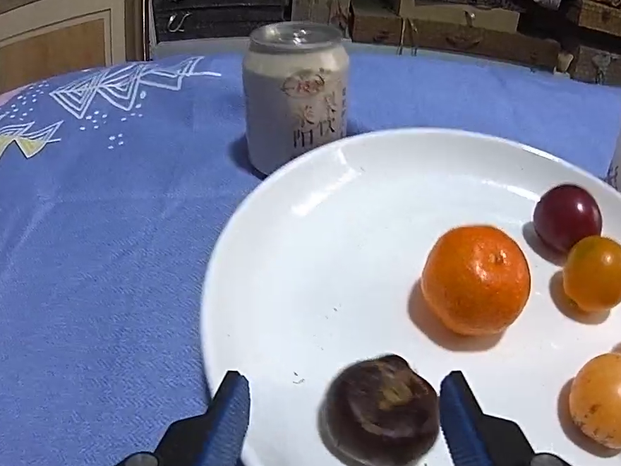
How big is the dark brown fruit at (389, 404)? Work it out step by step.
Real span ≈ 3.9 cm
Edge pixels: (339, 455), (418, 377)
Span in the image = √((418 − 339)² + (455 − 377)²) = 111 px
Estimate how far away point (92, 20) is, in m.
0.850
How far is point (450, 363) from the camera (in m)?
0.177
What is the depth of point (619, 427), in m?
0.135
